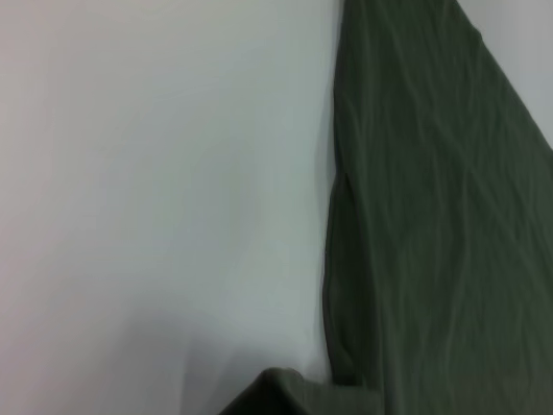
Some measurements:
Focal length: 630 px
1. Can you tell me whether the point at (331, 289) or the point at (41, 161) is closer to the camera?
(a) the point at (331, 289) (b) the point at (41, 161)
b
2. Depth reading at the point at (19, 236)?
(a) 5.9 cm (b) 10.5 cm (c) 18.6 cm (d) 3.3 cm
c
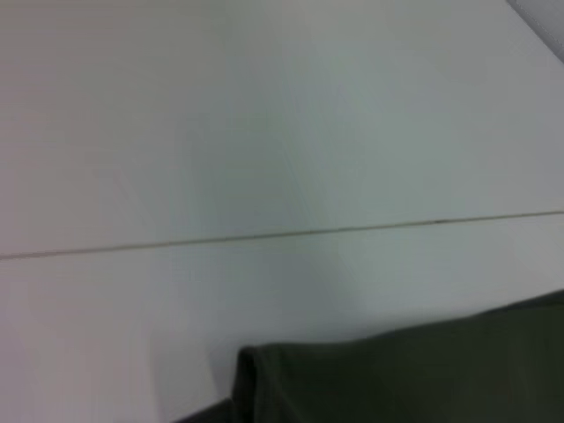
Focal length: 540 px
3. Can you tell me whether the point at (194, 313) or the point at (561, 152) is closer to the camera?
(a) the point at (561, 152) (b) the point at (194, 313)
b
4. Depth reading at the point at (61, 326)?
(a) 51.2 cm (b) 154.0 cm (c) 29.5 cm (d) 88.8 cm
c
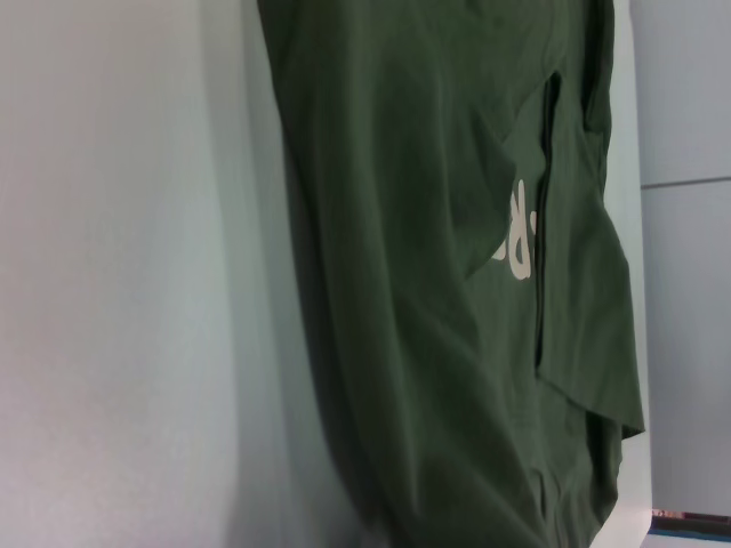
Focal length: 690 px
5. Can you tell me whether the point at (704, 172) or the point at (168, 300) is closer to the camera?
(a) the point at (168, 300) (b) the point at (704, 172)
a
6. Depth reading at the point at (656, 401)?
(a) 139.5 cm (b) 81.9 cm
b
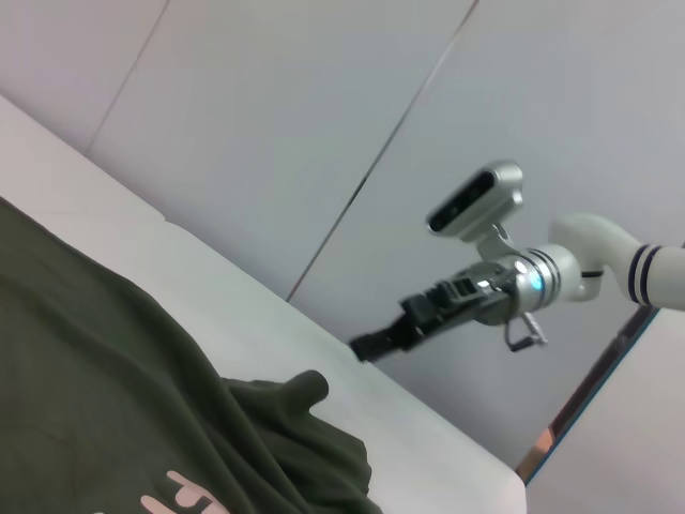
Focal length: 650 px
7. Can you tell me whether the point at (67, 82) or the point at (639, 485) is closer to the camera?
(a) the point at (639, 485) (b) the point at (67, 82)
b
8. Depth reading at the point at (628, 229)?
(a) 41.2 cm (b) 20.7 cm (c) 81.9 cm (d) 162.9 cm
c
